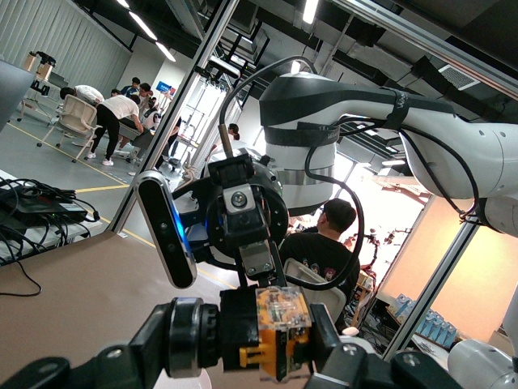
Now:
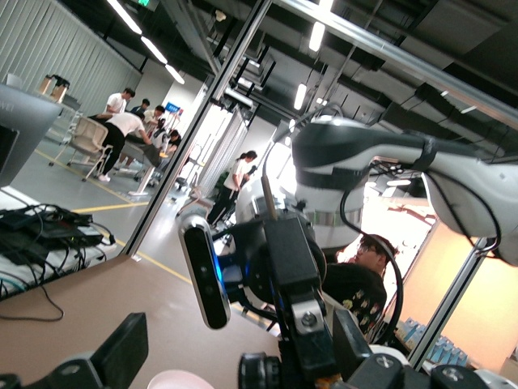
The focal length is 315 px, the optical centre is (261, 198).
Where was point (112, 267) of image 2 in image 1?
[97, 243]
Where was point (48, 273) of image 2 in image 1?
[26, 249]
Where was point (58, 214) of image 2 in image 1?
[38, 189]
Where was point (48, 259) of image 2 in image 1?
[26, 235]
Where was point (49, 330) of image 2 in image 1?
[25, 304]
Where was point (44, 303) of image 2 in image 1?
[21, 278]
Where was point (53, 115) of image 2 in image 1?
[26, 82]
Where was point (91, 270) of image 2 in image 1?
[73, 246]
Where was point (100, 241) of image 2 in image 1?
[84, 218]
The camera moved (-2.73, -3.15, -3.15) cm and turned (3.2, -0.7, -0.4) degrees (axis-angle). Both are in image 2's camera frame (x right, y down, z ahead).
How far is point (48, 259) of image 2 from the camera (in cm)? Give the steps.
In image 1: (26, 235)
Lens distortion: small
With the camera's turn undone = (26, 235) rotated by (-3.2, 0.7, 0.4) degrees = (30, 251)
Disparity in x = 30 - 48 = -18 px
Pixels from centre = 30 - 261 = -231 px
Depth = (focal length · move right - pixels from centre · move ahead) / disparity = (315 · (-2.73) - (-231) · (-3.15)) / (-18) = (-859.95 - 727.65) / (-18) = -1587.6 / (-18) = 88.2 cm
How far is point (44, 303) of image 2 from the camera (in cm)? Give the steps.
In image 1: (21, 278)
Lens distortion: small
With the camera's turn undone = (21, 278) rotated by (-3.2, 0.7, 0.4) degrees = (23, 294)
Disparity in x = 23 - 44 = -21 px
Pixels from centre = 23 - 261 = -238 px
Depth = (focal length · move right - pixels from centre · move ahead) / disparity = (315 · (-2.73) - (-238) · (-3.15)) / (-21) = (-859.95 - 749.7) / (-21) = -1609.65 / (-21) = 76.7 cm
